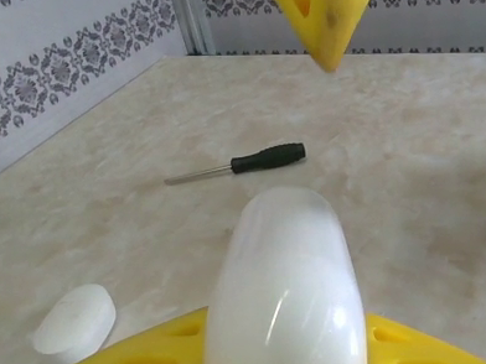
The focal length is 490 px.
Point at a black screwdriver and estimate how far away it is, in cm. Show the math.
Location: (242, 162)
Edges: (167, 184), (305, 149)
Size in pixels = sqrt((305 - 167)^2 + (184 - 149)^2) = 142 px
Real size: about 14.5 cm
Depth = focal length * real size / size in pixels = 490 * 14.5 / 142 = 50.0 cm
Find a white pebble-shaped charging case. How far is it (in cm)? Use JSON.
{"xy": [285, 294], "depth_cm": 6.2}
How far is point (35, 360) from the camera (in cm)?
33.5
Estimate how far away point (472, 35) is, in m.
0.698
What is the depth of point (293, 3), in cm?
12.2
